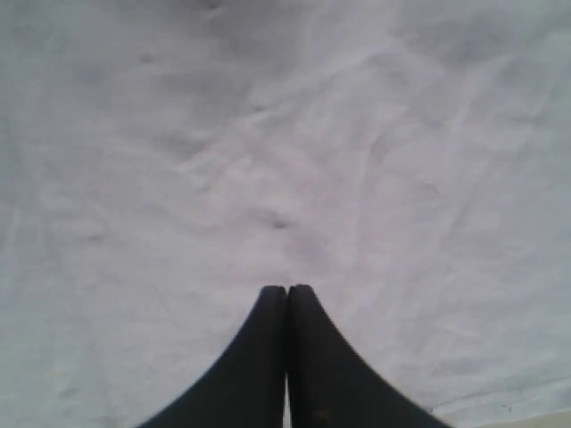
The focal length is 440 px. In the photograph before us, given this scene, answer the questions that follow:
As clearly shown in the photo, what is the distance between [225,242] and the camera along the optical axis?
169 millimetres

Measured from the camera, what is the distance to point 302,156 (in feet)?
0.523

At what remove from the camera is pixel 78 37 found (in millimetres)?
136

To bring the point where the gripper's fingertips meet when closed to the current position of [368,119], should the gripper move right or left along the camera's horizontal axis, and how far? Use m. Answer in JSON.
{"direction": "right", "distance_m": 0.028}

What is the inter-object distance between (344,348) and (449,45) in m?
0.113

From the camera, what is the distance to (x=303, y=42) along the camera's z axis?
0.474 feet

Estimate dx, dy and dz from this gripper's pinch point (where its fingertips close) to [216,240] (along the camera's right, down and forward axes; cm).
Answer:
(-2.7, -1.8, 4.8)

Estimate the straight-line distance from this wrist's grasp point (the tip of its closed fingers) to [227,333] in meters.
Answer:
0.074

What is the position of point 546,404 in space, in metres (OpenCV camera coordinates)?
(0.134, 0.105, 0.226)

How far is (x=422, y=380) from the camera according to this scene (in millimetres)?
209

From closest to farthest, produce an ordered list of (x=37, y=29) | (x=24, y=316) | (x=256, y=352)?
(x=256, y=352) < (x=37, y=29) < (x=24, y=316)

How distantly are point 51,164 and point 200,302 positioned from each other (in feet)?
0.247

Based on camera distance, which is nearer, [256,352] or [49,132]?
[256,352]

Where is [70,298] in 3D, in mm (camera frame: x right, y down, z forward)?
(-82, 38, 170)

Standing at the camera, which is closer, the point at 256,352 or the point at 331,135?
the point at 256,352

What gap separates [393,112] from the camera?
0.157m

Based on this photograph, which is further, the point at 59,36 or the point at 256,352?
the point at 59,36

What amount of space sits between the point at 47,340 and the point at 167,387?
0.173ft

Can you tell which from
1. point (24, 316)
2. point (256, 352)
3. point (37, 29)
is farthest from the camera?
point (24, 316)

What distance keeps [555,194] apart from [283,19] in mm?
128

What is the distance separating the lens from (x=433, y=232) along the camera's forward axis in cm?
17.8

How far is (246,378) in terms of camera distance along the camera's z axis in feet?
0.244

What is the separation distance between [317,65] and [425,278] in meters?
0.100

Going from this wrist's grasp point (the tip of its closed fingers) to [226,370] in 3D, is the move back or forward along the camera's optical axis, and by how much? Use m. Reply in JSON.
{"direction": "back", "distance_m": 0.043}

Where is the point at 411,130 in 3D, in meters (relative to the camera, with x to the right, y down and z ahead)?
(0.047, -0.025, 0.160)

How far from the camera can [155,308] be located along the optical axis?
0.177 meters

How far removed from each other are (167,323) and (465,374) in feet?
0.461
